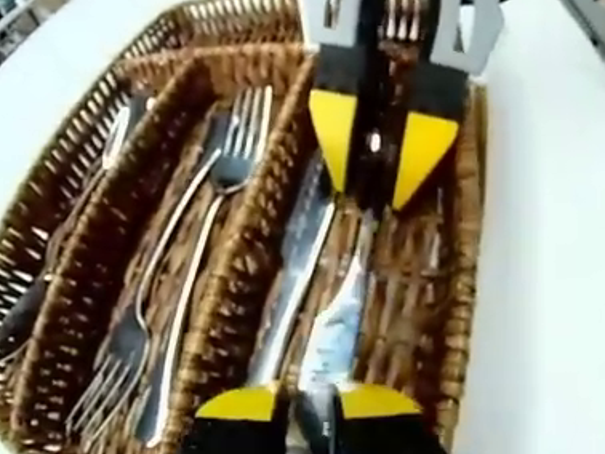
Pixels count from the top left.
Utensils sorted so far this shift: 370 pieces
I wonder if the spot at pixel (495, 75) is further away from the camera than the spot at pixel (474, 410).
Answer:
Yep.
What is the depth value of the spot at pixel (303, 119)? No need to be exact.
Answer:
17 cm.
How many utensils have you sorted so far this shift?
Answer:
370 pieces
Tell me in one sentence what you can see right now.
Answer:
A brown wicker tray holding metal cutlery sits on a white surface, with yellow-tipped gripper fingers reaching over it.
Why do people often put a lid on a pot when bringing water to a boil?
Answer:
The lid traps heat, so the water boils faster and uses less energy.
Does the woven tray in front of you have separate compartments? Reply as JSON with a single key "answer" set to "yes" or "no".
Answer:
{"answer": "yes"}
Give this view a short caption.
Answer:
Cutlery in a wicker tray
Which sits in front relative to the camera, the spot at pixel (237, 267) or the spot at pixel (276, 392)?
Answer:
The spot at pixel (276, 392).
